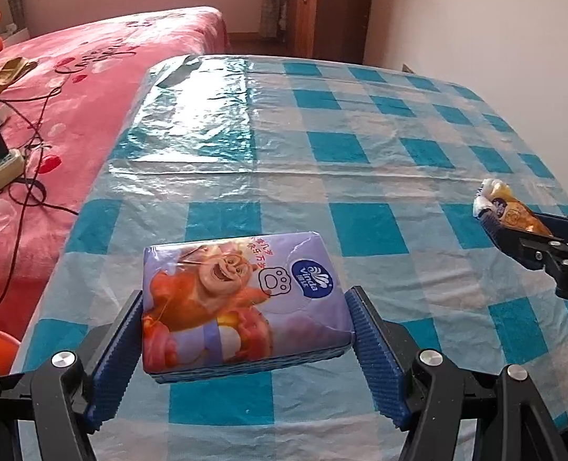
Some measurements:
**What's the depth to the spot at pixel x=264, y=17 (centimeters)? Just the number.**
221.2

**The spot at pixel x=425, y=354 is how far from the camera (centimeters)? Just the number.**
8.0

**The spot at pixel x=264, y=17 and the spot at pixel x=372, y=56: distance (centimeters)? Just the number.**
125.6

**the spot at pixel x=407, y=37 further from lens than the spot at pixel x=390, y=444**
yes

